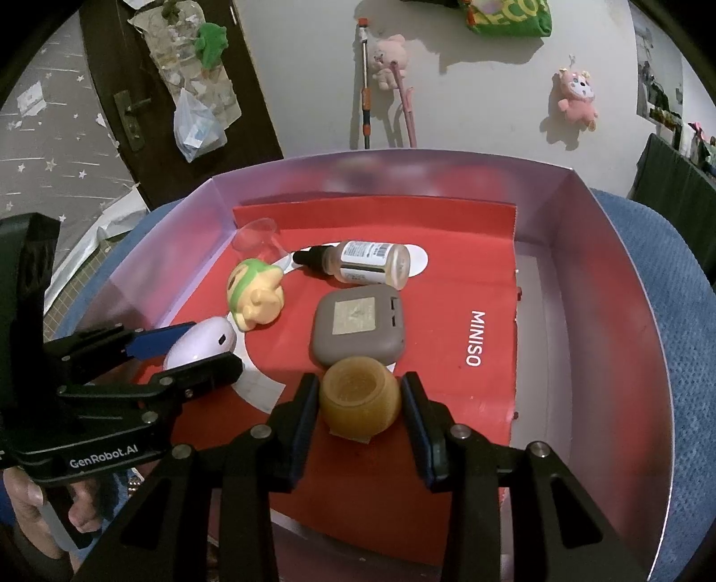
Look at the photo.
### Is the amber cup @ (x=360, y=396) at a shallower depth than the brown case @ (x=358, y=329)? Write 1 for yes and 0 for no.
1

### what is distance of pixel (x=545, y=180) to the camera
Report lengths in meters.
0.135 m

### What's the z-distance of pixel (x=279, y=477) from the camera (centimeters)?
6.1 cm

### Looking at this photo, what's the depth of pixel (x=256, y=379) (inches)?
5.9 in

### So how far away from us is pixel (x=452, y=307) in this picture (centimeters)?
15.3 cm

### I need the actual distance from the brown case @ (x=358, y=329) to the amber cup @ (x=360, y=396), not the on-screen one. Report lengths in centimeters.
4.2 cm

